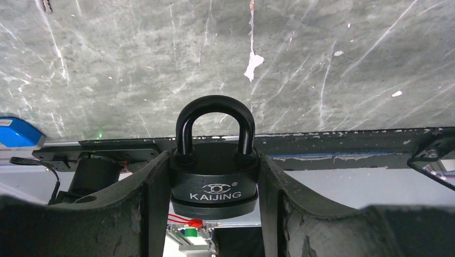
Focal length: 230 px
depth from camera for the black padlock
12 cm
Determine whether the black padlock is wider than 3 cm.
Yes
